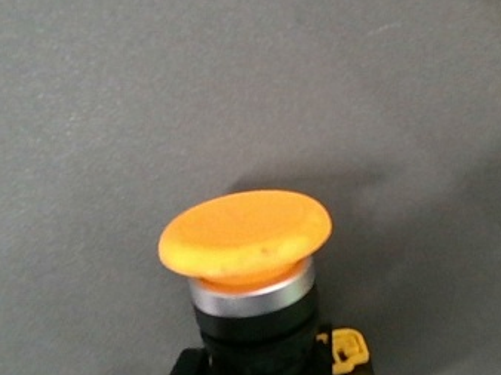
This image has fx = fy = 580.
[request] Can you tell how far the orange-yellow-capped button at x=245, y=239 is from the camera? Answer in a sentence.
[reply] In camera coordinates, the orange-yellow-capped button at x=245, y=239 has a depth of 12.5 centimeters.
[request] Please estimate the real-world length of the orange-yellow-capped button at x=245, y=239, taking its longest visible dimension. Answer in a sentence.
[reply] From one end to the other, the orange-yellow-capped button at x=245, y=239 is roughly 3.8 centimeters.
